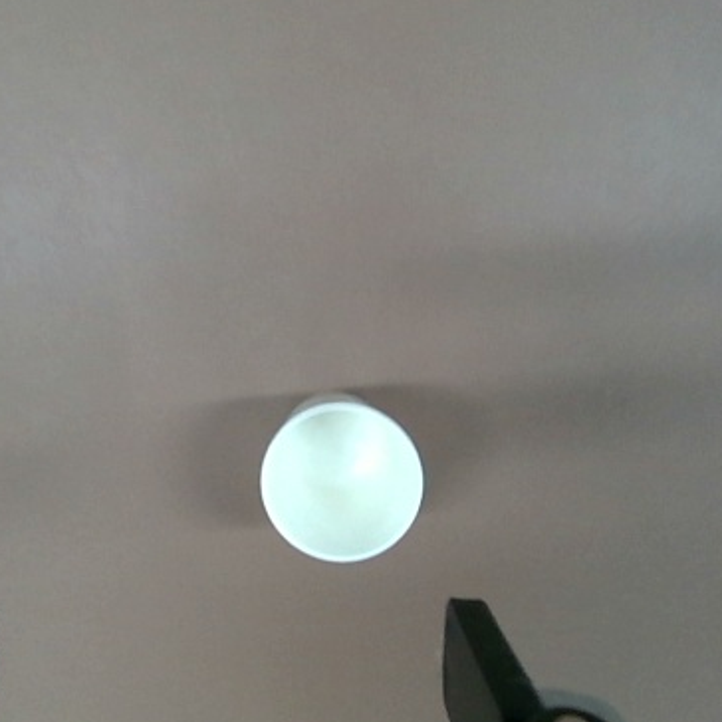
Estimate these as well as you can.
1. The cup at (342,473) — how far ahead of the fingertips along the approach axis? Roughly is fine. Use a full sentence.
The forward distance from the fingertips along the approach axis to the cup at (342,473) is 9 inches.
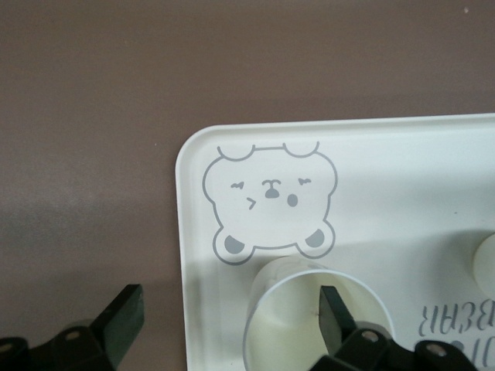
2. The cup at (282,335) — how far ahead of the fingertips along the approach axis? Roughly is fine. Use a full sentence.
The forward distance from the fingertips along the approach axis to the cup at (282,335) is 2 inches.
